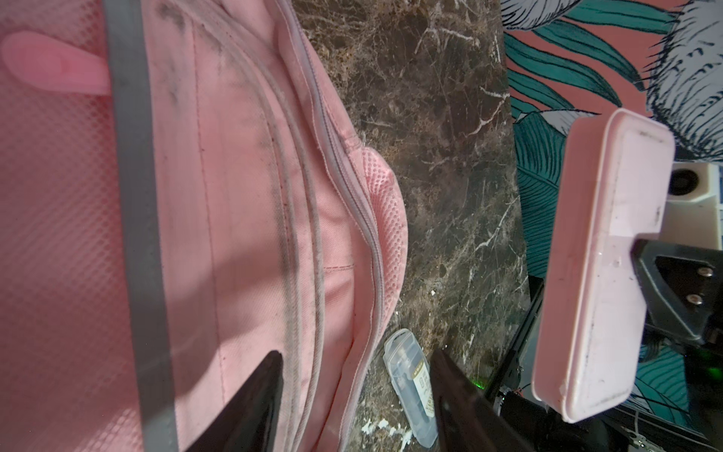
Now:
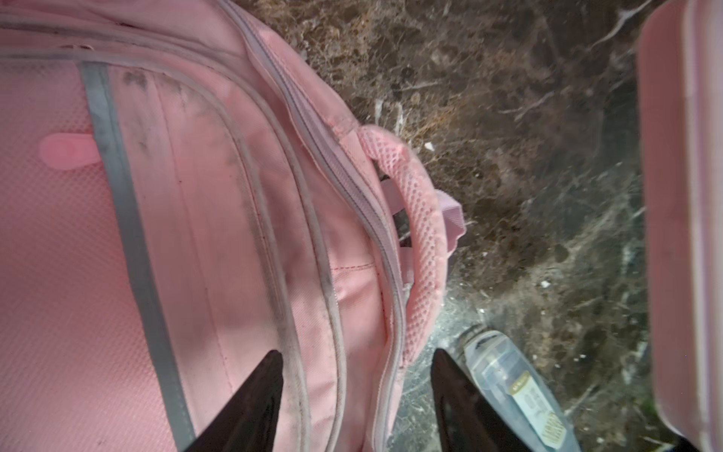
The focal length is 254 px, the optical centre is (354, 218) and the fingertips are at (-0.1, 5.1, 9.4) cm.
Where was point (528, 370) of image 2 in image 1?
[422, 359]
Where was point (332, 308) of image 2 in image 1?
[321, 304]
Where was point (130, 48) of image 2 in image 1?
out of view
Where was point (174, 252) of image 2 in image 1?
[189, 231]
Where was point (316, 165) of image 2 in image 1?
[326, 169]
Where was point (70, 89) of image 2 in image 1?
out of view
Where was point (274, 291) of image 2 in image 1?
[290, 284]
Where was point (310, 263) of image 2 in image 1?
[308, 259]
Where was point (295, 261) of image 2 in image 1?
[298, 255]
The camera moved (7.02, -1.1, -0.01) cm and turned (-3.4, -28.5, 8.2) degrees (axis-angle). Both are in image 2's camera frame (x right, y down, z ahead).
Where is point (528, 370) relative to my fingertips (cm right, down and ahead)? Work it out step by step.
In image 1: (422, 359)
Lens distortion: small
With the camera's turn undone = (422, 359) rotated by (3.4, 28.5, -8.2) degrees = (617, 360)
Disparity in x = 617 - 528 = 89 px
Pixels from centre = 617 - 354 = 263 px
Depth = (focal length * move right - pixels from centre * move ahead) / disparity = (254 * 7.02 - 263 * (-0.01)) / 89 = (1783.08 - (-2.63)) / 89 = 1785.71 / 89 = 20.1 cm
Right of the camera: about 13.9 cm
Down from the camera: about 11.3 cm
Offset = (right, down, depth) - fingertips = (13.9, 11.3, 20.1) - (-0.1, 5.1, 9.4) = (14.0, 6.2, 10.7) cm
Between the fingers? no
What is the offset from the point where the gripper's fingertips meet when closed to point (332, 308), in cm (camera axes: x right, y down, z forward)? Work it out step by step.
In image 1: (321, 304)
Lens distortion: small
With the camera's turn undone = (321, 304) rotated by (3.4, 28.5, -8.2) degrees = (464, 287)
Disparity in x = 464 - 332 = 132 px
Pixels from centre = 464 - 354 = 110 px
Depth = (focal length * move right - pixels from centre * move ahead) / disparity = (254 * 7.02 - 110 * (-0.01)) / 132 = (1783.08 - (-1.1)) / 132 = 1784.18 / 132 = 13.5 cm
Right of the camera: about -1.2 cm
Down from the camera: about 4.5 cm
Offset = (right, down, depth) - fingertips = (-1.2, 4.5, 13.5) - (-0.1, 5.1, 9.4) = (-1.1, -0.6, 4.1) cm
Between the fingers? no
